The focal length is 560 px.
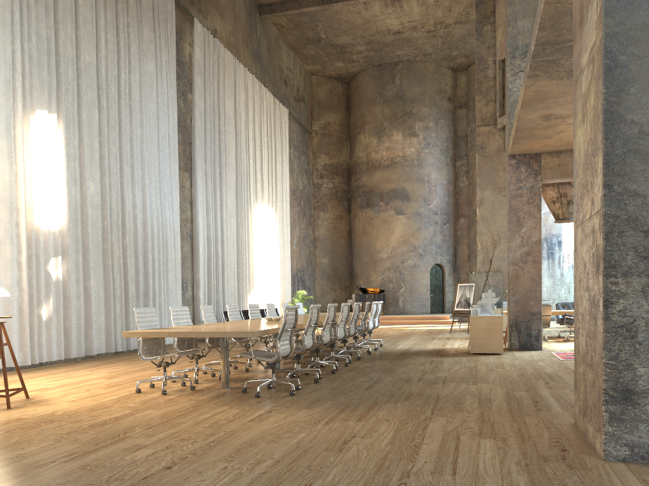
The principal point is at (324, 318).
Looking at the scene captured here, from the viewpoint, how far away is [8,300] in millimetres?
8871

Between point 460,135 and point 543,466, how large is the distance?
978 inches

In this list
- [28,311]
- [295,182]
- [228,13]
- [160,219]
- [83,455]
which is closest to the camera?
[83,455]

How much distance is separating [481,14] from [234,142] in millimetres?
8833

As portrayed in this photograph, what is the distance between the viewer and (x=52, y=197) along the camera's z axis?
983 cm

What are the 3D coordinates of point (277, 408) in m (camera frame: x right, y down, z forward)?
(-0.47, 0.90, 5.57)

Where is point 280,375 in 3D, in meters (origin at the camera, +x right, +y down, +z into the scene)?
(-0.63, 0.83, 8.00)

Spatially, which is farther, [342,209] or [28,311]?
[342,209]

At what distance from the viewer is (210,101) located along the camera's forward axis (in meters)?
15.6

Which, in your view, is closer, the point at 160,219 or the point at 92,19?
the point at 92,19

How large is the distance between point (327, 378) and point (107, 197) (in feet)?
21.3

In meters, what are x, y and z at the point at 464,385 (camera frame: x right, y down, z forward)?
(1.71, 0.82, 6.79)

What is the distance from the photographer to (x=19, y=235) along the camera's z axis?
9.12 meters

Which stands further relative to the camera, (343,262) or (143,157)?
(343,262)

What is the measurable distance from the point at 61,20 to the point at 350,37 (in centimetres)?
1477

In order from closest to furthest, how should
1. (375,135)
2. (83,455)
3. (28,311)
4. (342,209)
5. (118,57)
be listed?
1. (83,455)
2. (28,311)
3. (118,57)
4. (375,135)
5. (342,209)

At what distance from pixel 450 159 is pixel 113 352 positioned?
19047mm

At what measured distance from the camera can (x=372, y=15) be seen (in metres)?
20.6

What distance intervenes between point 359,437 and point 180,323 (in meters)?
4.12

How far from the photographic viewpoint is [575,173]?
4548 millimetres

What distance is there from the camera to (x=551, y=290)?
23464 millimetres

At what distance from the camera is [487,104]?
17699 mm

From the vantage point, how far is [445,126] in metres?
25.3
